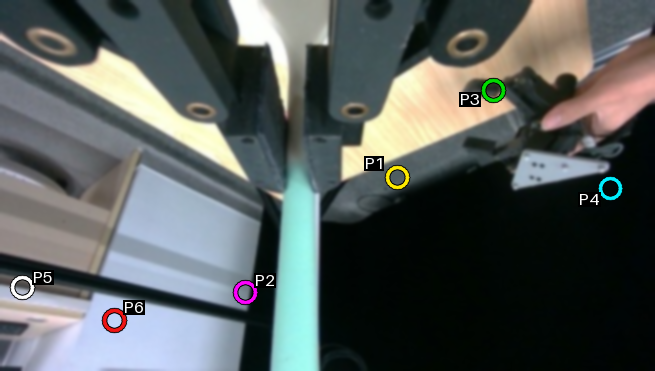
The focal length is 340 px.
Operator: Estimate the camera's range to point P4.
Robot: 113.7 centimeters.
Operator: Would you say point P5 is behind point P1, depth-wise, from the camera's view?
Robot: No.
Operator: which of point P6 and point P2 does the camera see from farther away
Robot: Point P2.
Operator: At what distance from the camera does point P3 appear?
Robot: 37.7 centimeters.
